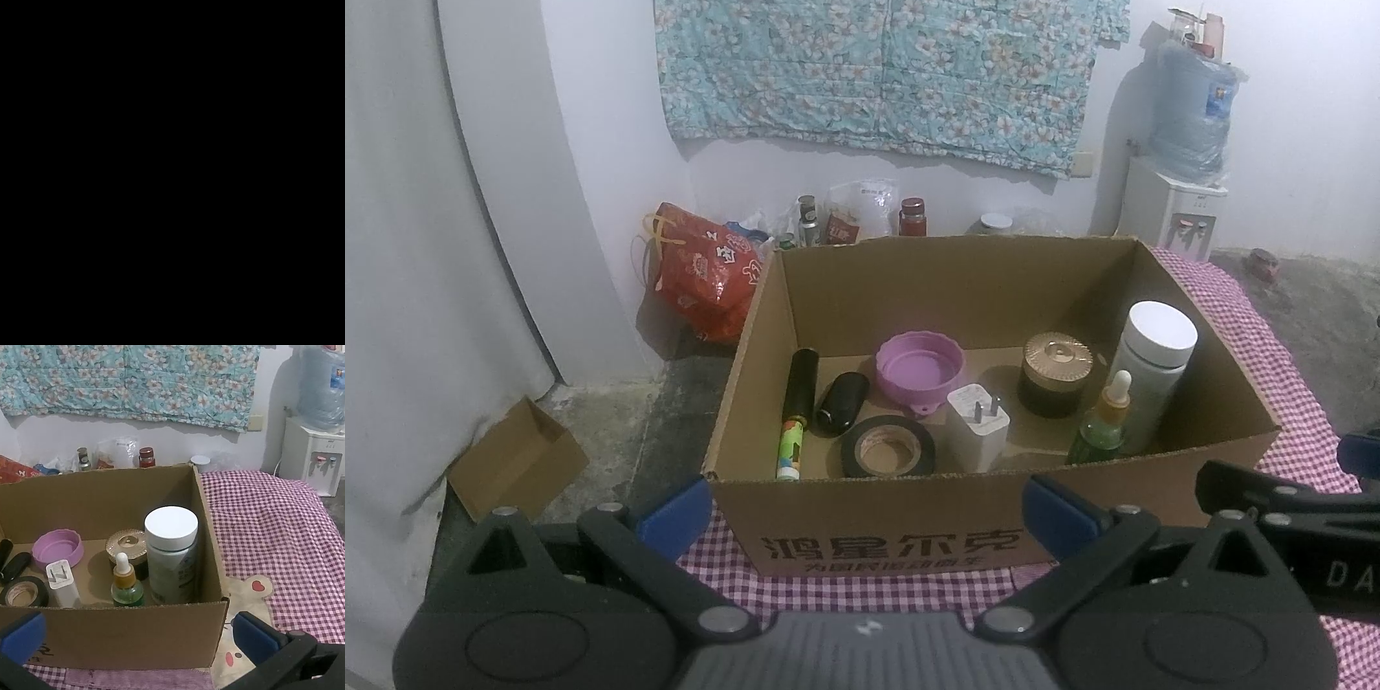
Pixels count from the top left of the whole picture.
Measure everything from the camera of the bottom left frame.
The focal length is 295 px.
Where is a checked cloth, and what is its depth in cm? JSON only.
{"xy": [285, 548], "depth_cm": 37.8}
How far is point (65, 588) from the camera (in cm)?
31.2
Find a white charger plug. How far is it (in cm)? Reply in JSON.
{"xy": [63, 586], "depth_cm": 31.0}
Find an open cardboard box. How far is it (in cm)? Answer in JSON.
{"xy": [127, 639], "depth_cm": 23.0}
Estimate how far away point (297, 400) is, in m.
1.192
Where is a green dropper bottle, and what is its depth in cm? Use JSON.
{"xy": [127, 584], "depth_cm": 27.4}
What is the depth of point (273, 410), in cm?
125.5
